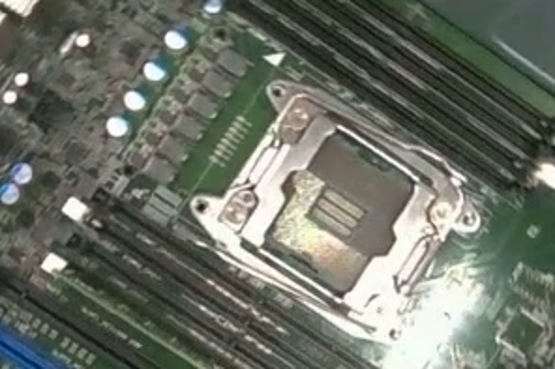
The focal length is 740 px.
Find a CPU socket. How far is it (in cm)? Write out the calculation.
Pixel: (340, 212)
Edge pixels: (253, 153), (425, 270)
Size in pixels = √((425 - 253)² + (270 - 153)²) = 208 px
Real size ≈ 8.4 cm
Distance = focal length · real size / size in pixels = 740 · 8.4 / 208 = 29.9 cm
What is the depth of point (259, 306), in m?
0.296
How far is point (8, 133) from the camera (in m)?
0.294
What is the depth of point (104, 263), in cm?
29.1
